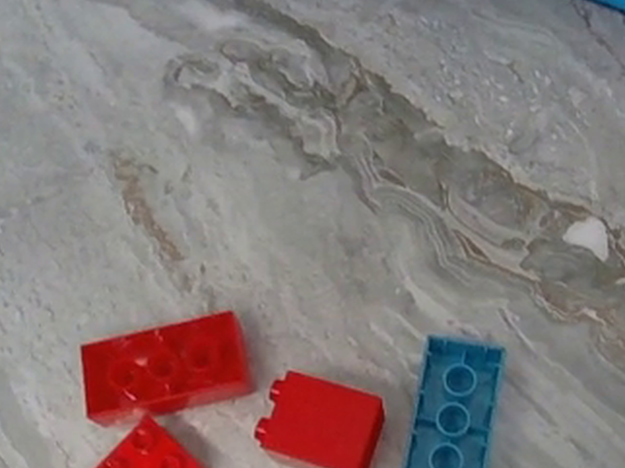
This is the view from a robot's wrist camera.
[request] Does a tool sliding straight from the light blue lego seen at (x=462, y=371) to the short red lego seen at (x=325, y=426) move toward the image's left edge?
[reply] Yes
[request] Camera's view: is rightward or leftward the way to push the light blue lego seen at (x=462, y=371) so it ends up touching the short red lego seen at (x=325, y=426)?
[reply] Leftward
